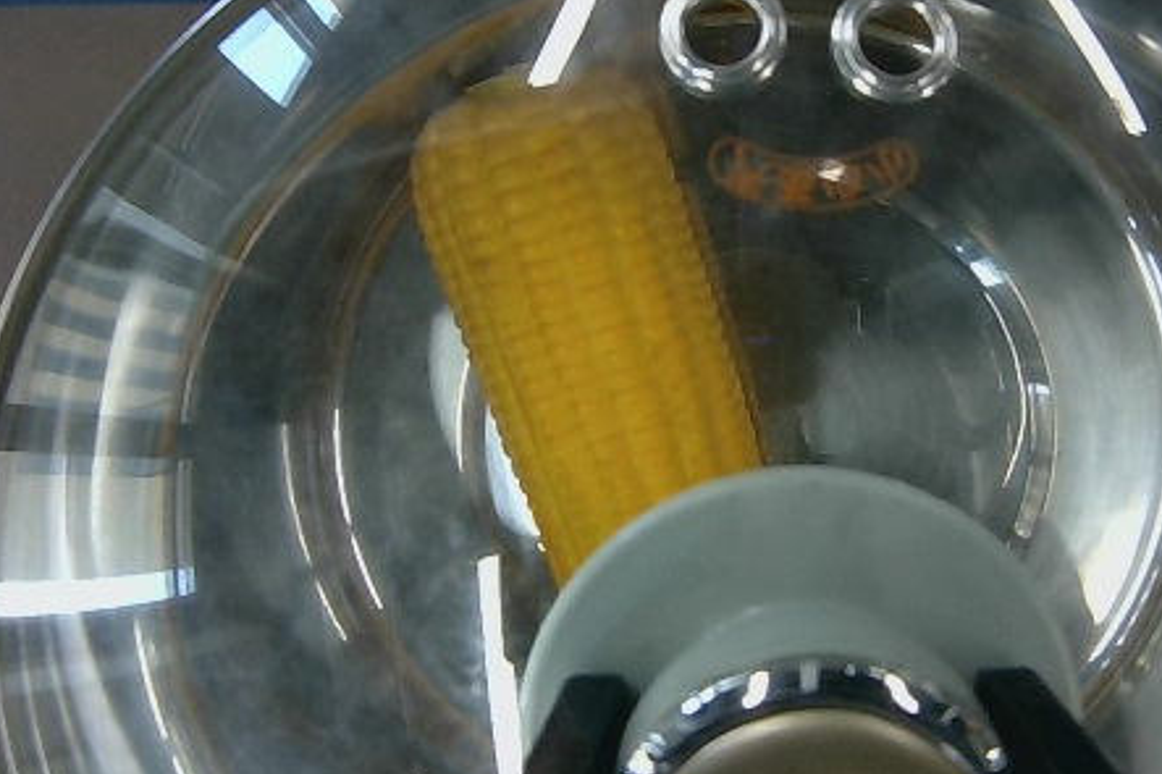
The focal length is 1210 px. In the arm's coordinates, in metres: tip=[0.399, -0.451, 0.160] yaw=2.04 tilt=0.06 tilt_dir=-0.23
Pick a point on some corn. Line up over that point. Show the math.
Corn: pixel (552, 203)
Going straight down, the gripper lands at: (779, 464)
Gap right in the image ≈ -0.041 m
Gap up in the image ≈ 0.066 m
Image right, in the arm's axes = (cos(yaw), sin(yaw)) = (cos(2.04), sin(2.04)) = (-0.452, 0.892)
Image up, in the arm's axes = (-sin(yaw), cos(yaw)) = (-0.892, -0.452)
Move = gap right × image right + gap up × image up = -0.041 × (-0.452, 0.892) + 0.066 × (-0.892, -0.452) = (-0.040, -0.066) m
Goal = tip + move = (0.399, -0.451) + (-0.040, -0.066) = (0.359, -0.517) m
Length of the move = √((-0.040)² + (-0.066)²) = 0.077 m
Lined up already (within 0.02 m)? 0.077 ≥ 0.02, so no
